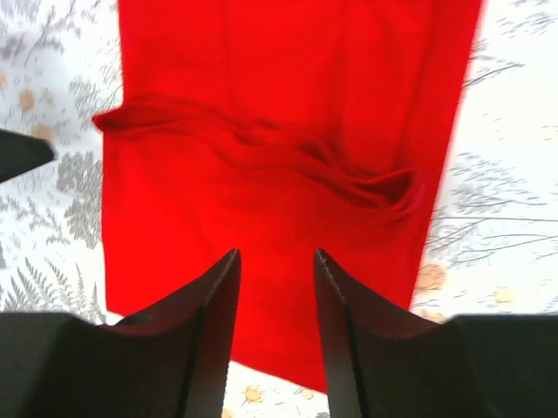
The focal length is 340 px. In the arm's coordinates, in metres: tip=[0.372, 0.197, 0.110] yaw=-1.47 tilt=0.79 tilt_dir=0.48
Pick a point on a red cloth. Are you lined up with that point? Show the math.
Red cloth: at (280, 130)
Spot straight below the gripper: (323, 222)
Offset right in the picture ≈ -0.029 m
Offset up in the picture ≈ 0.061 m
Picture right, in the arm's axes = (cos(yaw), sin(yaw)) = (cos(-1.47), sin(-1.47)) = (0.101, -0.995)
Picture up, in the arm's axes = (-sin(yaw), cos(yaw)) = (0.995, 0.101)
Move = offset right * picture right + offset up * picture up = -0.029 * (0.101, -0.995) + 0.061 * (0.995, 0.101) = (0.058, 0.035) m
New position = tip + move = (0.372, 0.197) + (0.058, 0.035) = (0.430, 0.232) m
Distance to move = sqrt(0.058^2 + 0.035^2) = 0.068 m
Lined up (within 0.02 m)? 0.068 >= 0.02, so no
